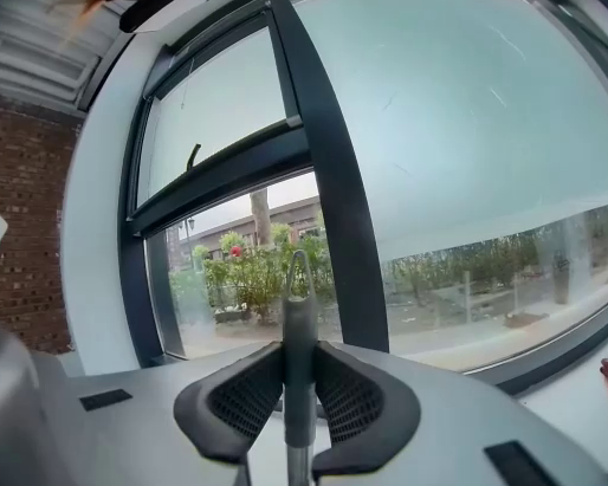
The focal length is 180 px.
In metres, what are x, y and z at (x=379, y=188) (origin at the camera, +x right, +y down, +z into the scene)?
(0.156, -0.115, 0.353)

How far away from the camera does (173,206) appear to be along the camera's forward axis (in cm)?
51.1

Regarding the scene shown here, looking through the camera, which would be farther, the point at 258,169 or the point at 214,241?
the point at 214,241

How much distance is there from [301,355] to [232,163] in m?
0.469

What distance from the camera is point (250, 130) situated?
43.8cm

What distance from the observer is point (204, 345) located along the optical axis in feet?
1.826

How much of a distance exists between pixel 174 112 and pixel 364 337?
1.044 m

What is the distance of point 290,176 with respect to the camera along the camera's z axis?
0.437 metres

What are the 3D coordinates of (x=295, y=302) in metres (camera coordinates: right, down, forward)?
(-0.005, 0.035, 0.104)

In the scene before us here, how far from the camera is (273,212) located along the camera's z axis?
46.2cm

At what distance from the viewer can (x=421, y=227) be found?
1.068ft

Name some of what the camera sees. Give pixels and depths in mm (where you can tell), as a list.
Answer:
- handle [298,306]: 103 mm
- large dark-framed window [328,177]

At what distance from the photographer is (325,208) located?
1.012 feet

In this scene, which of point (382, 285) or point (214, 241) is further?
point (214, 241)

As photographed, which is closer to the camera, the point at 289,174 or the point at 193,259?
the point at 289,174

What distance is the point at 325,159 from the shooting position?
1.025 ft

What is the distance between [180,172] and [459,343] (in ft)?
3.095

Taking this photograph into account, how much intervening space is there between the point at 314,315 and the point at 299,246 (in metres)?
0.331
